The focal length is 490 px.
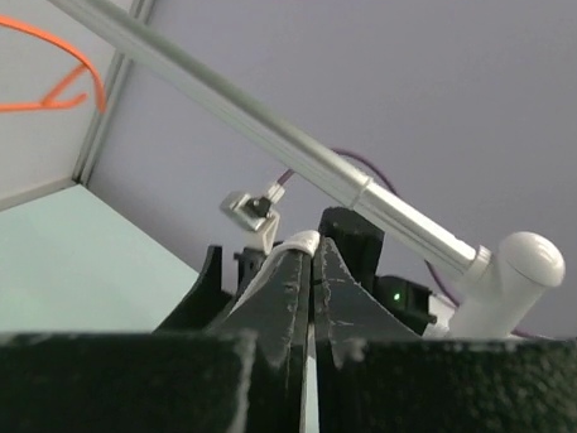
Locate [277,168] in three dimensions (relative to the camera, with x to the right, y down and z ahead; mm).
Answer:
(-20, -90, 916)

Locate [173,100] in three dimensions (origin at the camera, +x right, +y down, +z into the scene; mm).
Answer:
(-220, -224, 950)

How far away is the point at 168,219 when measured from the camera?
1.041 meters

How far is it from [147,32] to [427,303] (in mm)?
405

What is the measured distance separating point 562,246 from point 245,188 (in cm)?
56.5

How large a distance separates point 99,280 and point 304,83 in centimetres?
48.7

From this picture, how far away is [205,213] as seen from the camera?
100.4cm

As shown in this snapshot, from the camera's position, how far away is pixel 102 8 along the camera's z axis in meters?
0.267

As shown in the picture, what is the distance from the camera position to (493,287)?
0.761 ft

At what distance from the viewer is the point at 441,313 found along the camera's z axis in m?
0.530

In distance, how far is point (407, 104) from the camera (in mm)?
797

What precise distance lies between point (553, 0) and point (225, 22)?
534 millimetres

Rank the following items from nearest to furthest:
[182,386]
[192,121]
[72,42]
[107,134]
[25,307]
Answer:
[182,386], [25,307], [72,42], [192,121], [107,134]

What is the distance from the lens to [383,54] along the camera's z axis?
78.6cm

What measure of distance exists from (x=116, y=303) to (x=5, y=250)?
194 mm

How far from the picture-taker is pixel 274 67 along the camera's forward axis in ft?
2.820

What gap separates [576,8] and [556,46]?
0.057m

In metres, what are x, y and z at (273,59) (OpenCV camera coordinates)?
(-0.026, -0.275, 0.855)

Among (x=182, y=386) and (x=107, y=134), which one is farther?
(x=107, y=134)

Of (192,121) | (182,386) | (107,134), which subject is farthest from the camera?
(107,134)

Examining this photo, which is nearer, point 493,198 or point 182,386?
point 182,386

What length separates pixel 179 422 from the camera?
3.2cm

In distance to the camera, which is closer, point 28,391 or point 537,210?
point 28,391
